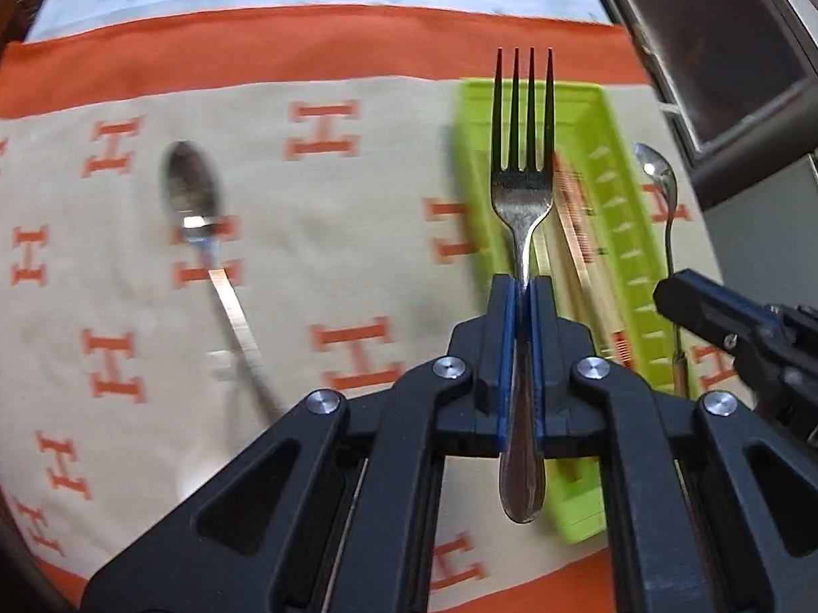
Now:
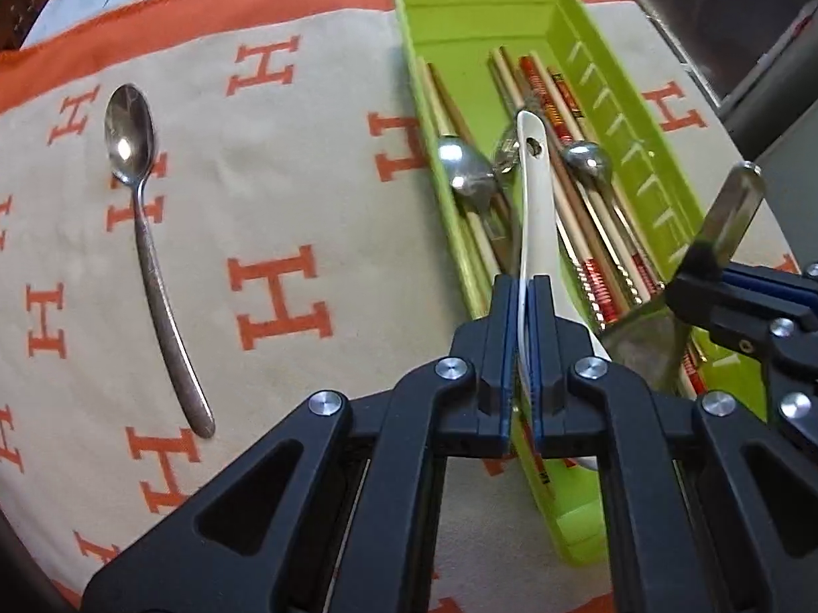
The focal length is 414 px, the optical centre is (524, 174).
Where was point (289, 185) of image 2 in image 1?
[361, 262]
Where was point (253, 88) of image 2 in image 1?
[316, 156]
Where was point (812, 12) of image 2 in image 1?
[802, 90]
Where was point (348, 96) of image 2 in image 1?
[407, 177]
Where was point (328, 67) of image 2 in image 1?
[386, 143]
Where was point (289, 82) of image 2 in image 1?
[351, 154]
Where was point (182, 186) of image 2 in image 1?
[256, 252]
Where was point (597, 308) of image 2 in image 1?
hidden
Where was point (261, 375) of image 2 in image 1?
hidden
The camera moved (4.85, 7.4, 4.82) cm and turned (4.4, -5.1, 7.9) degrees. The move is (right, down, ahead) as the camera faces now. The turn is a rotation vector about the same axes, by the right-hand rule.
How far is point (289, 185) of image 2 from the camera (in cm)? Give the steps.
Match in image 1: (361, 262)
Lens distortion: too large to triangulate
Estimated depth ≈ 17.7 cm
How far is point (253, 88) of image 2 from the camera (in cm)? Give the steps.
Match in image 1: (316, 156)
Lens distortion: too large to triangulate
Estimated depth ≈ 19.9 cm
